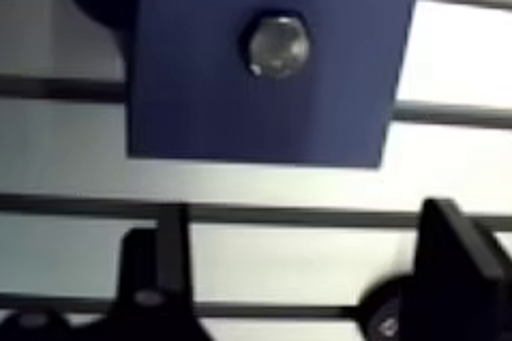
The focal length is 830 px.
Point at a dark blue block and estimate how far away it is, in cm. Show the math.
Position in the image: (266, 37)
Endpoints: (133, 5), (409, 19)
Apparent span = √((409 − 133)² + (19 − 5)²) = 276 px
Physical span ≈ 7.4 cm
Depth = focal length × physical span ÷ apparent span = 830 × 7.4 ÷ 276 = 22.3 cm
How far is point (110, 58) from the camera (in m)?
0.291
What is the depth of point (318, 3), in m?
0.211
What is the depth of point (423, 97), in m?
0.304
